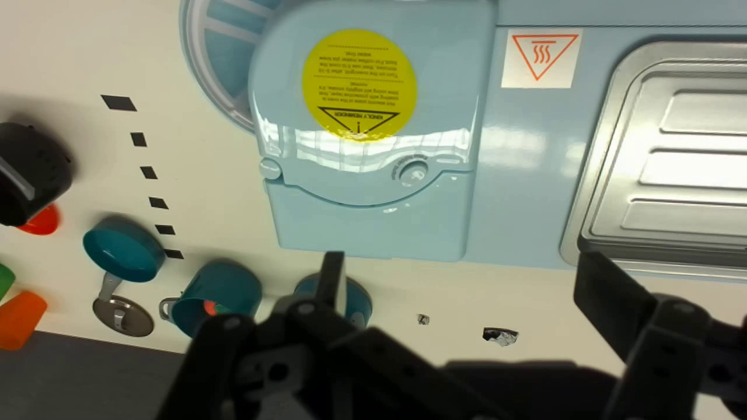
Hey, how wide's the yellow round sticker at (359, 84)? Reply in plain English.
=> I'd say 2.5 inches.
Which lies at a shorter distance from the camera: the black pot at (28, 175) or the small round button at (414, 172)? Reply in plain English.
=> Going with the small round button.
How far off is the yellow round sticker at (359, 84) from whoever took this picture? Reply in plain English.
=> About 9.3 inches.
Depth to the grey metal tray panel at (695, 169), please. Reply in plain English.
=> It's roughly 9.8 inches from the lens.
